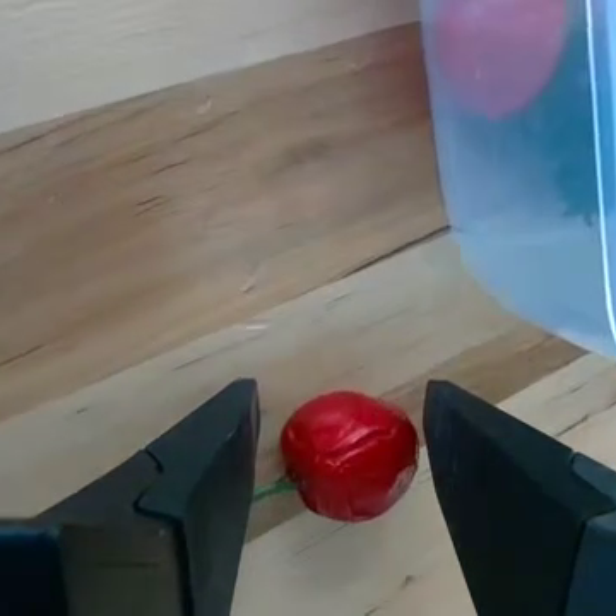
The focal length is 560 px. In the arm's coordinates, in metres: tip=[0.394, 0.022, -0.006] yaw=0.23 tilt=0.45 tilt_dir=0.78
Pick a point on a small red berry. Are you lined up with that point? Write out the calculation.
Small red berry: pixel (348, 452)
Spot straight below the gripper: (351, 409)
Offset right in the picture ≈ -0.004 m
Offset up in the picture ≈ -0.006 m
Picture right, in the arm's axes = (cos(yaw), sin(yaw)) = (cos(0.23), sin(0.23)) = (0.974, 0.228)
Picture up, in the arm's axes = (-sin(yaw), cos(yaw)) = (-0.228, 0.974)
Move = offset right · picture right + offset up · picture up = -0.004 · (0.974, 0.228) + (-0.006) · (-0.228, 0.974) = (-0.003, -0.007) m
Target = tip + move = (0.394, 0.022) + (-0.003, -0.007) = (0.391, 0.015) m
Length of the move = √((-0.003)² + (-0.007)²) = 0.008 m
Lined up (within 0.02 m)? 0.008 < 0.02, so yes
